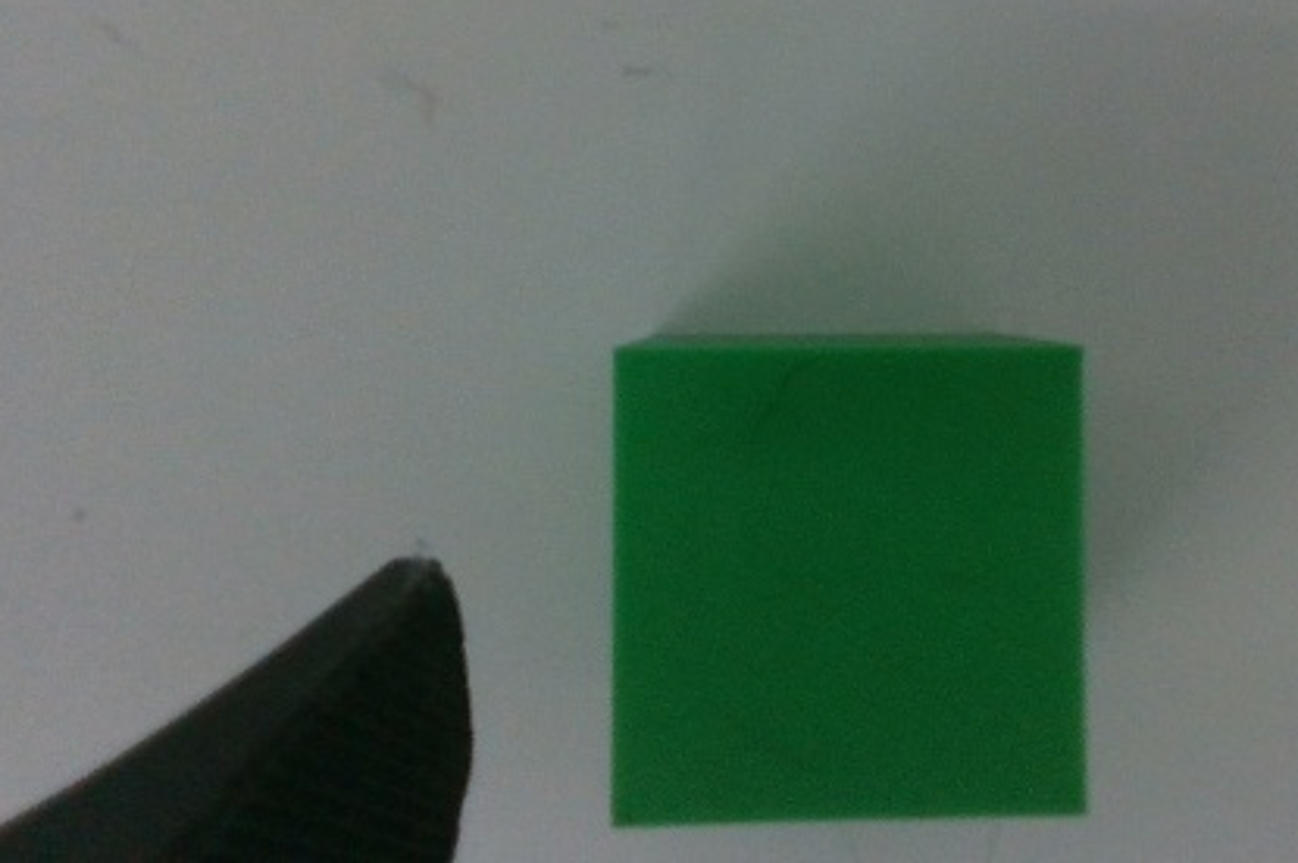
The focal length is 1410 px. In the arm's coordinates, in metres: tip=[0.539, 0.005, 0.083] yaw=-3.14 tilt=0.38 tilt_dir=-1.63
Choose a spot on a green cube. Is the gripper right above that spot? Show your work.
Green cube: at (852, 580)
Going straight down, the gripper lands at: (878, 610)
Error right in the image ≈ -0.002 m
Error up in the image ≈ 0.003 m
Image right, in the arm's axes = (cos(yaw), sin(yaw)) = (cos(-3.14), sin(-3.14)) = (-1.000, -0.002)
Image up, in the arm's axes = (-sin(yaw), cos(yaw)) = (0.002, -1.000)
Move = error right * image right + error up * image up = -0.002 * (-1.000, -0.002) + 0.003 * (0.002, -1.000) = (0.002, -0.003) m
Goal = tip + move = (0.539, 0.005) + (0.002, -0.003) = (0.541, 0.002) m
Length of the move = sqrt(0.002^2 + (-0.003)^2) = 0.004 m
Lined up (within 0.02 m)? 0.004 < 0.02, so yes
